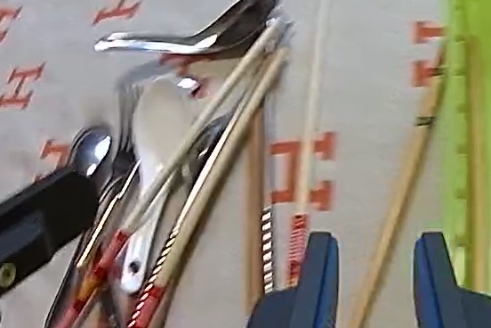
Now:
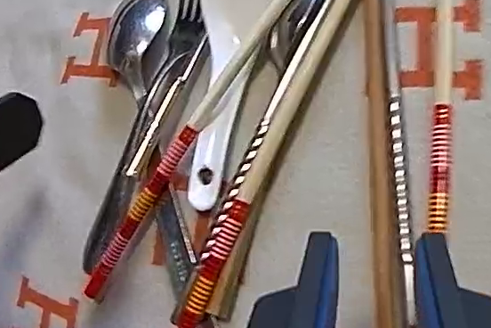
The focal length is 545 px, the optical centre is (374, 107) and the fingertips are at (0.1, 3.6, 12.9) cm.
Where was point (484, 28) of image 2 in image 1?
[335, 157]
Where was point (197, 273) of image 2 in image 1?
out of view
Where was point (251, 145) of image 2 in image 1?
[165, 245]
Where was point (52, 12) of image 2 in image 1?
[23, 136]
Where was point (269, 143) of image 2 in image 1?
[179, 243]
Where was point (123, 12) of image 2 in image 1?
[78, 141]
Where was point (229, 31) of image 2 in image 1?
[153, 159]
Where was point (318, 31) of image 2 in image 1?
[217, 160]
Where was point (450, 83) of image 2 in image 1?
[307, 199]
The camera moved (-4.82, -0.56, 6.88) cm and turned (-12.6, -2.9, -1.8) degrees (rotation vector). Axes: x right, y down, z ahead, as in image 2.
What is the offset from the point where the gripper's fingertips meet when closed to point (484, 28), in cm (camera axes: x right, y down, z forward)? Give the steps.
Match in image 1: (335, 157)
Lens distortion: small
With the camera's turn undone = (335, 157) rotated by (12.6, 2.9, 1.8) degrees = (363, 36)
Shift in x = 363 − 484 = -121 px
Pixels from centre = 363 − 374 = -11 px
Depth = (focal length × move right − pixels from centre × move ahead) ÷ shift = (545 × (-4.82) − (-11) × 6.88) ÷ (-121) = (-2626.9 − (-75.68)) ÷ (-121) = -2551.22 ÷ (-121) = 21.1 cm
Right of the camera = (x − centre x) × depth ÷ focal length = (484 − 374) × 21.1 ÷ 545 = 4.3 cm
Down from the camera = (y − centre y) × depth ÷ focal length = (28 − 107) × 21.1 ÷ 545 = -3.1 cm
Offset = (right, down, depth) − fingertips = (4.3, -3.1, 21.1) − (0.1, 3.6, 12.9) = (4.2, -6.7, 8.2) cm
Between the fingers? no
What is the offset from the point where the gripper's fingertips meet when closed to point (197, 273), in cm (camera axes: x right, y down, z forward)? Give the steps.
Match in image 1: out of view, so can't triangulate
Estimated depth ≈ 18.9 cm
Right of the camera ≈ -6.6 cm
Down from the camera ≈ 6.2 cm
Offset = (right, down, depth) − fingertips = (-6.6, 6.2, 18.9) − (0.1, 3.6, 12.9) = (-6.7, 2.6, 6.0) cm
Between the fingers? no
